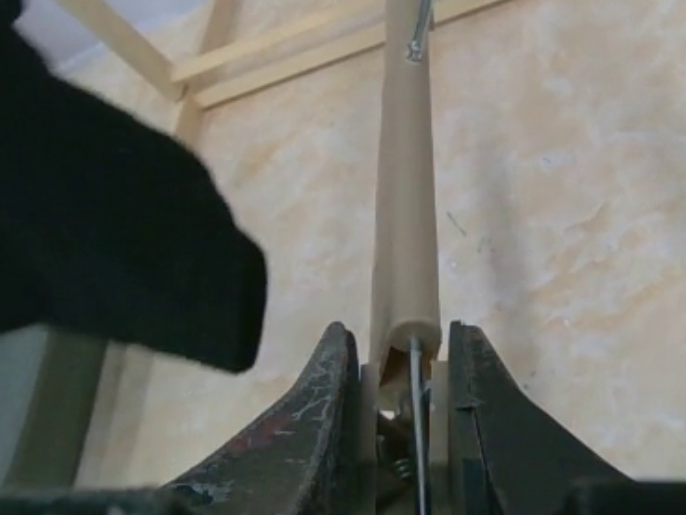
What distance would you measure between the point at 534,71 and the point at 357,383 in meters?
0.43

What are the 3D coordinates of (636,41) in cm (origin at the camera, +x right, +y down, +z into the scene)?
(18.2, -13.3, 47.4)

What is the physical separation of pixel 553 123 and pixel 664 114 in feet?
0.23

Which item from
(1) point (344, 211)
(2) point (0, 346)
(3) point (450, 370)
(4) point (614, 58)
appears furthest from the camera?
(2) point (0, 346)

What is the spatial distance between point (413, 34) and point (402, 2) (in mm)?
20

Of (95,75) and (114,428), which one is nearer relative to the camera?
(114,428)

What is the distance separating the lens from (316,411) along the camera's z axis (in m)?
0.10

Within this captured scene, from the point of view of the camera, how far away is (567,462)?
0.270 feet

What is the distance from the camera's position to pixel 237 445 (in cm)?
9.2

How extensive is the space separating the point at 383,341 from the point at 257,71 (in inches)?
21.66

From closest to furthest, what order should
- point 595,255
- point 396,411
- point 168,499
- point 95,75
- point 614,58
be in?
point 168,499, point 396,411, point 595,255, point 614,58, point 95,75

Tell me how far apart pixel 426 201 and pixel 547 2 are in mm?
415

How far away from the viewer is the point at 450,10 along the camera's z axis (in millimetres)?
577

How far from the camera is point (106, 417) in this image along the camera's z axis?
0.58 metres

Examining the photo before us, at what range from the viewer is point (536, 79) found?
19.93 inches

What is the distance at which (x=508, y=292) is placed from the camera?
1.442 ft

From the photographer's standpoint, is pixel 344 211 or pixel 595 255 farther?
pixel 344 211

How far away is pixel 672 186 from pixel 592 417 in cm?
13.2

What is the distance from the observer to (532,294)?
1.410ft

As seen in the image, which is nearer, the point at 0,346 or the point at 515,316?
the point at 515,316

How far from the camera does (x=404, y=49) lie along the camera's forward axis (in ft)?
0.71

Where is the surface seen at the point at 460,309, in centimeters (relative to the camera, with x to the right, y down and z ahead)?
(6.8, 2.9, 45.3)

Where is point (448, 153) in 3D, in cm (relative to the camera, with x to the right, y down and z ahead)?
(7.0, -6.8, 51.7)
